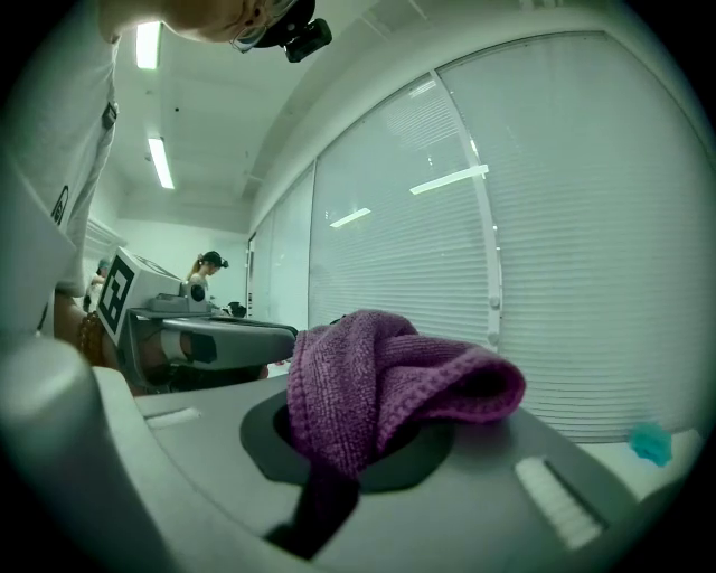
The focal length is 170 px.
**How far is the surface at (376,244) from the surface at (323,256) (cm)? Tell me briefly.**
Roughly 46cm in a straight line.

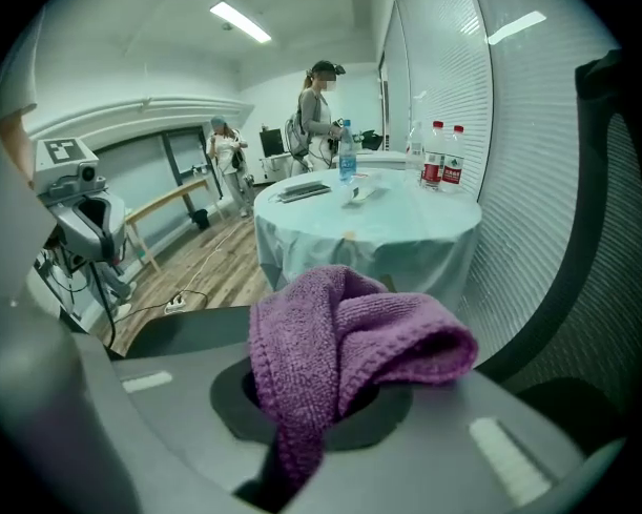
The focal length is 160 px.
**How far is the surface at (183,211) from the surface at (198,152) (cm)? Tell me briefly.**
Roughly 139cm in a straight line.

